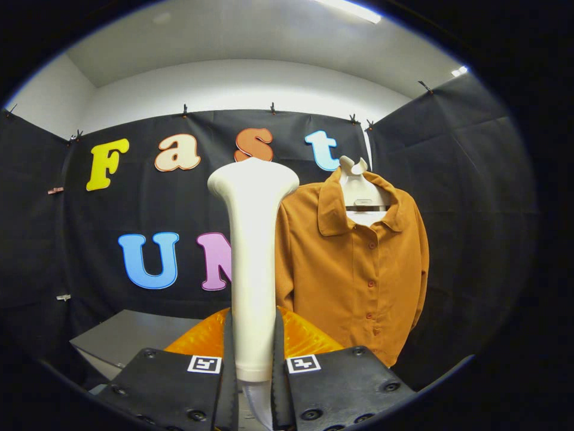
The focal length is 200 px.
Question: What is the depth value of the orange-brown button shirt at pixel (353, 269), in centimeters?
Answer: 38.2 centimeters

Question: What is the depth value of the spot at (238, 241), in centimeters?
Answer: 12.9 centimeters

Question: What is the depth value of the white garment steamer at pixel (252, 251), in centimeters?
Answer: 12.5 centimeters

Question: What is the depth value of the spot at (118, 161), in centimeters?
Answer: 68.5 centimeters

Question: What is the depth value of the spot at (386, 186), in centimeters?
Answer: 43.3 centimeters

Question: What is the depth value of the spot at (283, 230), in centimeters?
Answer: 38.7 centimeters

